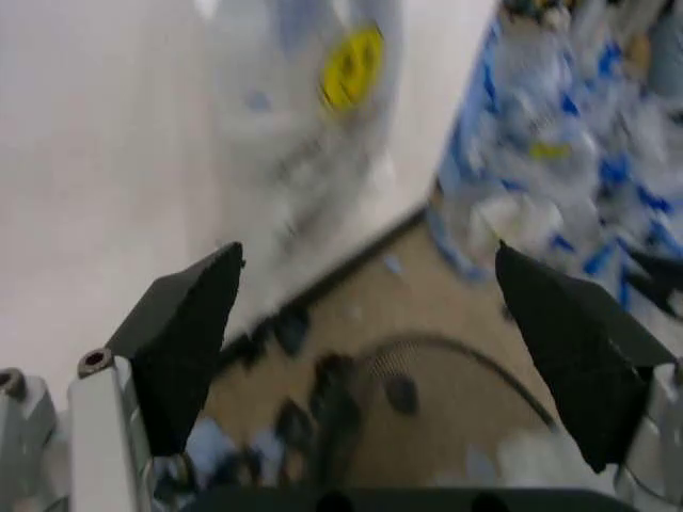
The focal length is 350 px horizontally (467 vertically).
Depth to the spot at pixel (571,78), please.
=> 1.036 m
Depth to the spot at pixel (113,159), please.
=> 0.270 m
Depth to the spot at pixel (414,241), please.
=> 0.874 m
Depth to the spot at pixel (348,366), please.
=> 0.616 m
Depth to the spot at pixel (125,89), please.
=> 0.253 m
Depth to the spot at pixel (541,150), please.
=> 0.886 m
